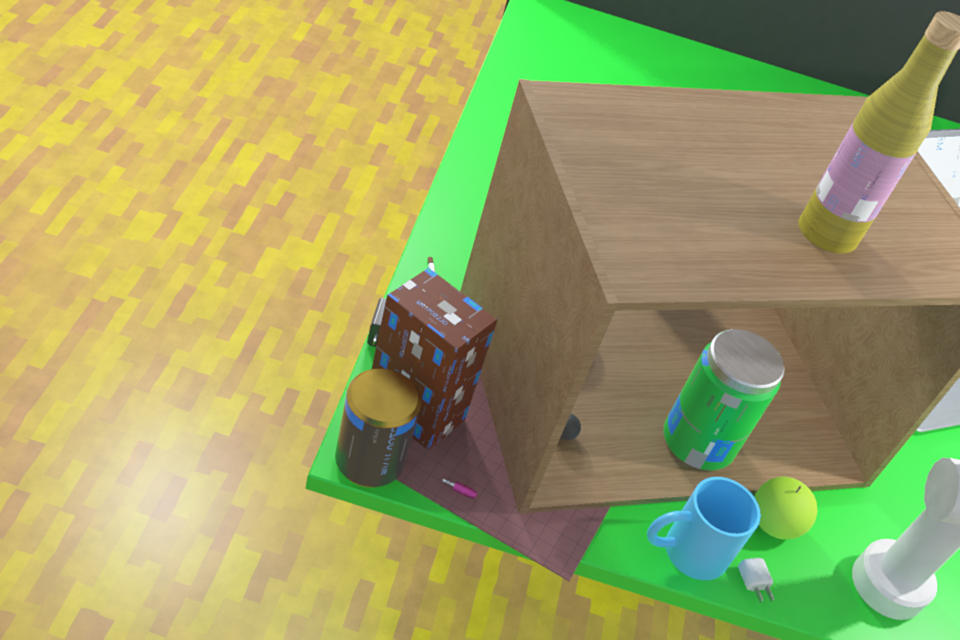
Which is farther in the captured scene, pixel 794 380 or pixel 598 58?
pixel 598 58

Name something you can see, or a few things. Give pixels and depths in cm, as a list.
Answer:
- charger (756, 577): 111.5 cm
- mug (700, 539): 107.8 cm

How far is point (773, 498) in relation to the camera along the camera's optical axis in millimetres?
1144

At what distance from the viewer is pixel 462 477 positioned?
1.142m

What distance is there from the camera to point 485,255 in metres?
1.218

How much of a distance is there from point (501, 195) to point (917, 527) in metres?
0.545

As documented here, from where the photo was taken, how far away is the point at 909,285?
0.999 meters

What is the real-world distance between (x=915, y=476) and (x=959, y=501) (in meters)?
0.288

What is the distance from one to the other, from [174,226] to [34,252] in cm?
32.3

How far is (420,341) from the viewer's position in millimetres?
1070

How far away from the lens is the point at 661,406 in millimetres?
1258

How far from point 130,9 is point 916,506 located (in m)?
2.715

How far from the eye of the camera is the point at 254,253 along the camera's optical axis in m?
2.600

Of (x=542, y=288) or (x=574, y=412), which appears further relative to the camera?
(x=574, y=412)

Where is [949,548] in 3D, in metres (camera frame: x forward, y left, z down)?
(1.062, -0.464, 0.226)

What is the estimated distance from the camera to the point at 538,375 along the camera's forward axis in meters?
1.060

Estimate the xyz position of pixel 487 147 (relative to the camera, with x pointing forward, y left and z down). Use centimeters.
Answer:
(154.9, -1.1, -24.9)

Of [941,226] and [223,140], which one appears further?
[223,140]
